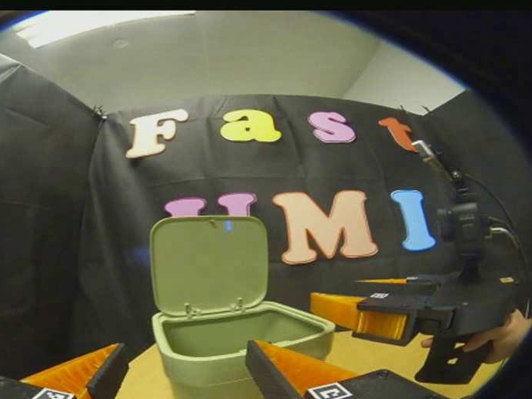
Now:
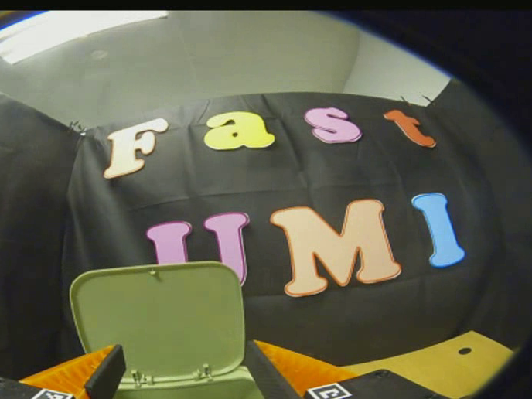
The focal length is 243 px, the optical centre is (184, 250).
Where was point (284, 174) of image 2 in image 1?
[286, 165]
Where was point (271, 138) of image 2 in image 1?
[278, 134]
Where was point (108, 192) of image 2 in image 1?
[129, 170]
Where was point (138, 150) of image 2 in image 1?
[159, 135]
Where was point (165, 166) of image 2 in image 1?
[185, 151]
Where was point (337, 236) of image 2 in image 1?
[326, 217]
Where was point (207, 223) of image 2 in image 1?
[220, 200]
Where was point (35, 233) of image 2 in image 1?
[63, 203]
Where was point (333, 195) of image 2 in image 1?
[325, 185]
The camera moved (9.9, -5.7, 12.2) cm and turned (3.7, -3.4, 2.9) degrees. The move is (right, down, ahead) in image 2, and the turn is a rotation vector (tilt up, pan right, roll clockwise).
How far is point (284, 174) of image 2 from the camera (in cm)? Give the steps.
Same point in image 1: (286, 165)
Lens distortion: too large to triangulate
Estimated depth ~ 64.0 cm
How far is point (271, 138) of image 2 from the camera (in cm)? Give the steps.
Same point in image 1: (278, 134)
Lens distortion: too large to triangulate
Estimated depth ~ 68.3 cm
